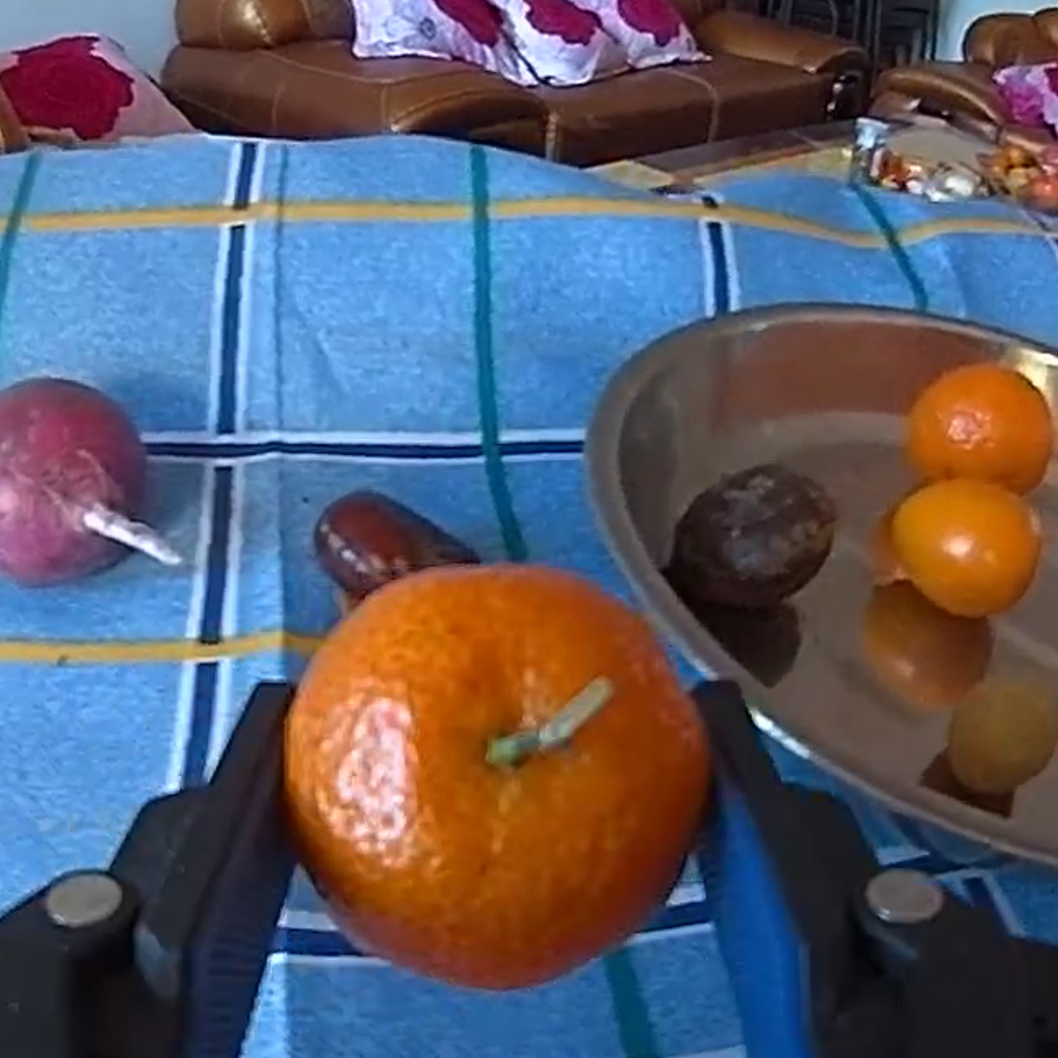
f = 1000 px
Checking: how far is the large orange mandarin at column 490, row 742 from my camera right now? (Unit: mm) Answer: 90 mm
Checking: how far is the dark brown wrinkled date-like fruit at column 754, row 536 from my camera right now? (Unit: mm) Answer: 235 mm
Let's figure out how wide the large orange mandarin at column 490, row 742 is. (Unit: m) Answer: 0.042 m
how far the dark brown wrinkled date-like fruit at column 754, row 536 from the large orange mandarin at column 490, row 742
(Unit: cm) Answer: 15.8 cm
